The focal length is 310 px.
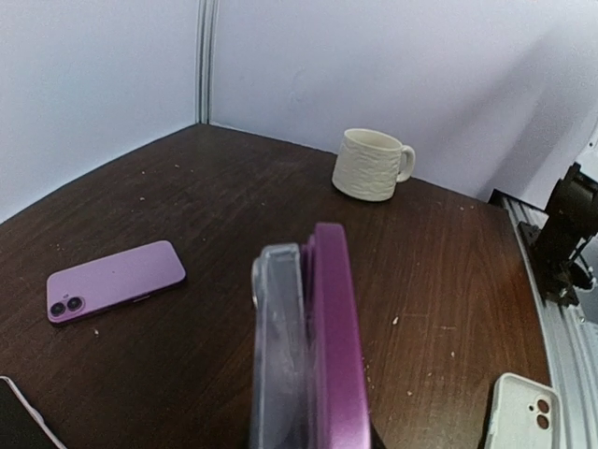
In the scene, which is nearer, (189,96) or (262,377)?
(262,377)

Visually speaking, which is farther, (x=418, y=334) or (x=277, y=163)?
(x=277, y=163)

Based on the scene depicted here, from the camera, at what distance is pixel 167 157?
51.5cm

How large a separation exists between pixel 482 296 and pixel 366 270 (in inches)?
5.67

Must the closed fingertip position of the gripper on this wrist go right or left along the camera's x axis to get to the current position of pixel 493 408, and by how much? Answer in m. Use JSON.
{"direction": "right", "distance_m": 0.156}

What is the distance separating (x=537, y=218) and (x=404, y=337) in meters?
0.477

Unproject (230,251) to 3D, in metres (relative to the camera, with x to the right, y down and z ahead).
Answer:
(-0.084, 0.019, 0.335)

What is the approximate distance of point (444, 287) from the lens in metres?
0.329

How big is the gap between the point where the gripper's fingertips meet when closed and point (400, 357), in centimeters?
18.3

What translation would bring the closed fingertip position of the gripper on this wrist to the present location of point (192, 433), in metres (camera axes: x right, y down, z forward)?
(-0.079, 0.082, 0.082)

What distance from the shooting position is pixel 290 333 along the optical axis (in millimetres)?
76

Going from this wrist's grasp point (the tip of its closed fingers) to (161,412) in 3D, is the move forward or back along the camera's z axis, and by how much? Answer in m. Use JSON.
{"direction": "forward", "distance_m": 0.089}

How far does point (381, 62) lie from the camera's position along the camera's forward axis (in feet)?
1.788

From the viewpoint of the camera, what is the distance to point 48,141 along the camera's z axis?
0.375 m

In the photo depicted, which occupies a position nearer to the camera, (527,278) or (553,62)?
(527,278)

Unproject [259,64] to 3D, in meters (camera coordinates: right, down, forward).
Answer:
(-0.110, -0.387, 0.642)

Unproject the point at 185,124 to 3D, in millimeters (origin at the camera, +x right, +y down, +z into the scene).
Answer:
(-295, -264, 694)

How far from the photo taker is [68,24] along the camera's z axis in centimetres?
32.5

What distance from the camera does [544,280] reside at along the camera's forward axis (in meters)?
0.348

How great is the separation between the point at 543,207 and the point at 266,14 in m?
0.734

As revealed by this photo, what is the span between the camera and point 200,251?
0.328 meters

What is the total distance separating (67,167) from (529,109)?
852 mm

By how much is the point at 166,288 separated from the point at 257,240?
120 mm

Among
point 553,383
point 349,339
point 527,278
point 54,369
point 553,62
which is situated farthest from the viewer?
point 553,62

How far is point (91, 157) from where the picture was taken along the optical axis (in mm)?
469

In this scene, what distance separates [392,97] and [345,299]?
1.973 feet

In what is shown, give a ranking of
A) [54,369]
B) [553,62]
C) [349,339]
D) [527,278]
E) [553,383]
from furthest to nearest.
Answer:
[553,62] > [527,278] > [553,383] > [54,369] > [349,339]
